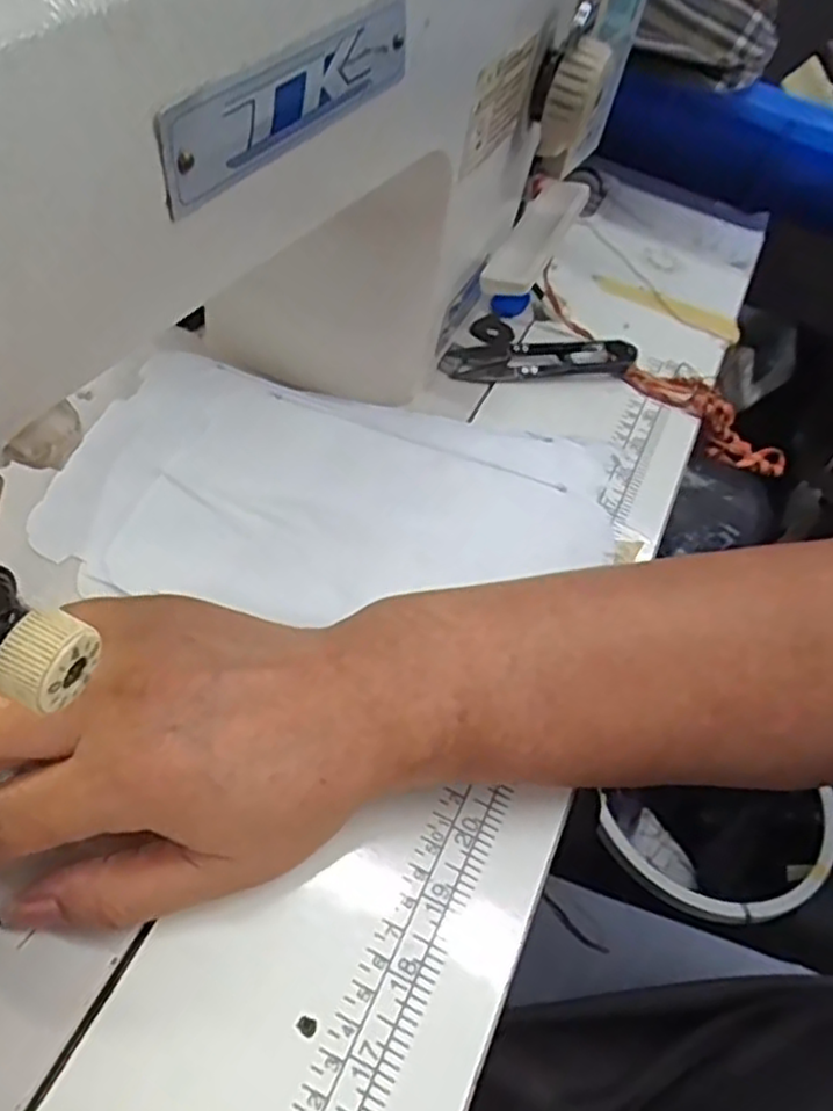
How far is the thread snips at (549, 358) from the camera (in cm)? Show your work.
Edges: (469, 330), (634, 364)
Actual size ≈ 9.2 cm
Size in the image = √((634 − 469)² + (364 − 330)²) = 168 px
Focal length ≈ 820 px
Depth = focal length × actual size / size in the image = 820 × 9.2 / 168 = 44.9 cm
